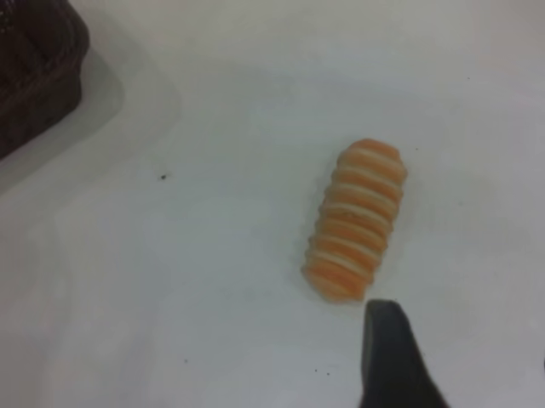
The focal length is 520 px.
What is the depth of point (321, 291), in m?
0.42
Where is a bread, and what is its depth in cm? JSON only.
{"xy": [357, 219], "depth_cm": 42.0}
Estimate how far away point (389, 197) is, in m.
0.43
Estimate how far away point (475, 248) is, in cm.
44.5
